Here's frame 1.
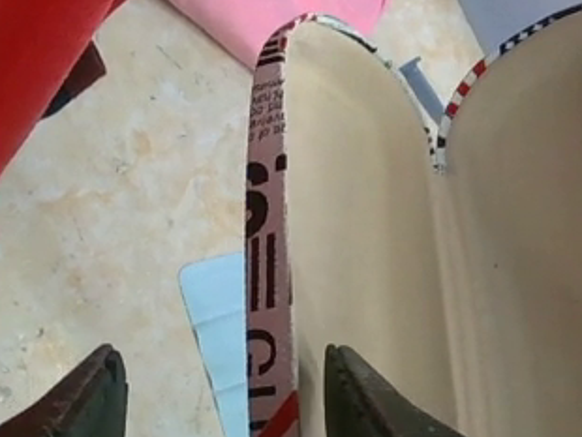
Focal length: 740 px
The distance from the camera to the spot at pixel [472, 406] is 17.1 cm.
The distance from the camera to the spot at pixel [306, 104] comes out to 15.6 cm.
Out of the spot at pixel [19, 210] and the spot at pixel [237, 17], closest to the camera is the spot at pixel [19, 210].
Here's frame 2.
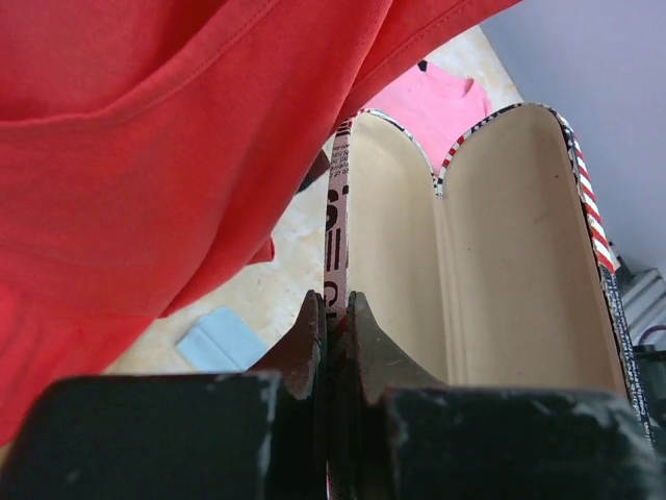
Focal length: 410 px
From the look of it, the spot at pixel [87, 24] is 13.1 cm from the camera.
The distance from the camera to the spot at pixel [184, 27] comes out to 13.2 cm.
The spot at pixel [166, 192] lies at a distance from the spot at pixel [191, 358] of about 25.3 cm.
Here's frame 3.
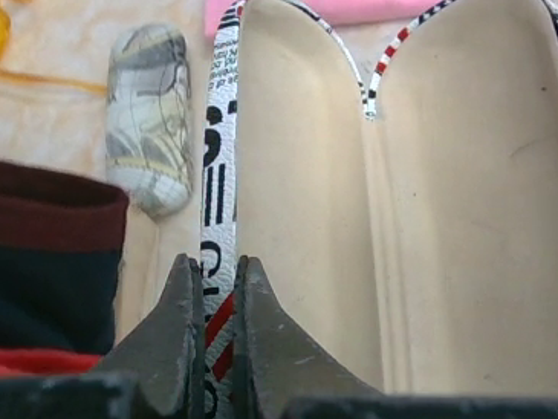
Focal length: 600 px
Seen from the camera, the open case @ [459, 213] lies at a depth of 17.3 cm.
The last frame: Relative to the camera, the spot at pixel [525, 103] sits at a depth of 15.8 cm.
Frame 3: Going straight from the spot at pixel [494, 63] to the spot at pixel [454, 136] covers 2.2 cm.
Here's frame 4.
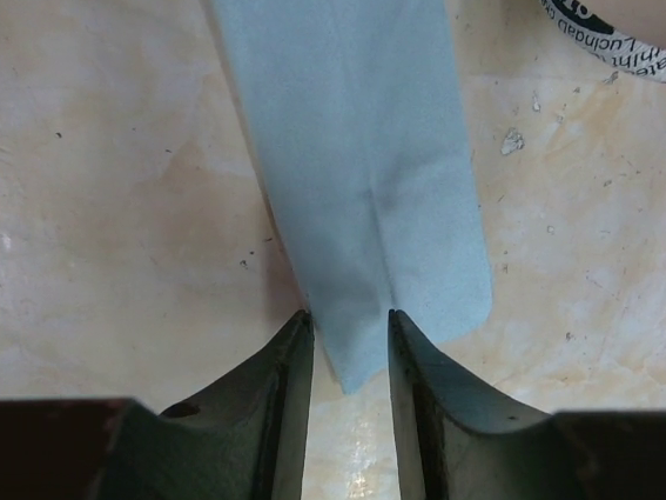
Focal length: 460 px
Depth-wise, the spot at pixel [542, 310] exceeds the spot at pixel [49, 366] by 4.7 cm.
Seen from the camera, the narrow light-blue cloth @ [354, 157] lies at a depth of 14.0 cm.
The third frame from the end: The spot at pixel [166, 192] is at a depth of 19.6 cm.
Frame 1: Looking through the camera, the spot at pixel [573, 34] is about 16.9 cm away.
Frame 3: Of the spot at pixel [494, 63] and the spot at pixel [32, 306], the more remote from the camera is the spot at pixel [32, 306].
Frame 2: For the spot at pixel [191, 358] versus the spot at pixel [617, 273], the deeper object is the spot at pixel [617, 273].
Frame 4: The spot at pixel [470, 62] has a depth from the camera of 14.1 cm.
